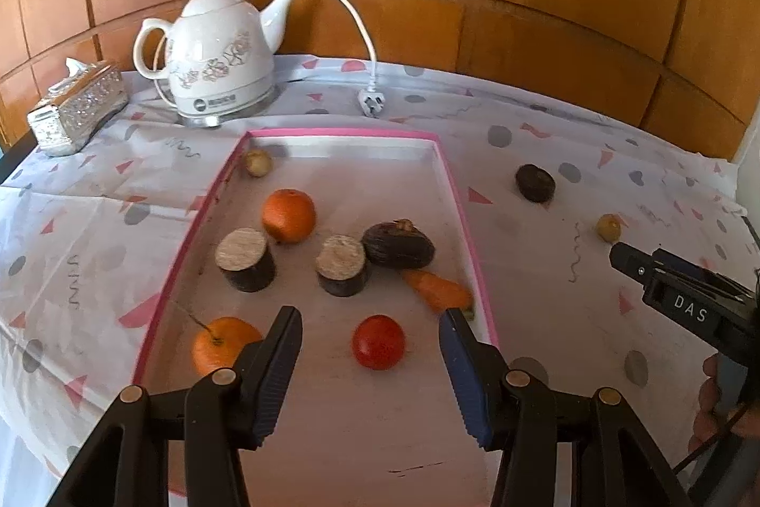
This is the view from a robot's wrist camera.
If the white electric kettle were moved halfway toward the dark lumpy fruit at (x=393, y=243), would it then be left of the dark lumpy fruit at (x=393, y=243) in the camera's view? yes
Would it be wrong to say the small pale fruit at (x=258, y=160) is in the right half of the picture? yes
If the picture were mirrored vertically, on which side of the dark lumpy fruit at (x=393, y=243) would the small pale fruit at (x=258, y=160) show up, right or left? left
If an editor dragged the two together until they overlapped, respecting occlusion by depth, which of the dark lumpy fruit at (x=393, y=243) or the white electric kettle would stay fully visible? the dark lumpy fruit
